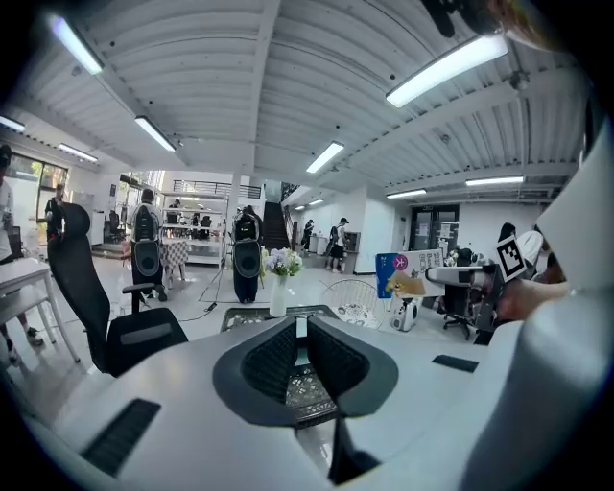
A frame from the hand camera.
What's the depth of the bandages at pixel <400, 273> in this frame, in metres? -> about 0.23 meters
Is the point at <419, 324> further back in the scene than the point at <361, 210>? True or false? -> false
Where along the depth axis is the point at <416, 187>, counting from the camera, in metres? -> about 3.18 meters
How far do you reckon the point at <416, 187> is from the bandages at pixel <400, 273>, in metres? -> about 4.40 meters
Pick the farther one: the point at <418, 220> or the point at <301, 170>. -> the point at <418, 220>
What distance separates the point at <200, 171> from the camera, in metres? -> about 3.19 meters
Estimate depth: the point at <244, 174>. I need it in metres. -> about 3.68 meters
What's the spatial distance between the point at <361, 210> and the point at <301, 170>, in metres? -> about 2.13 meters
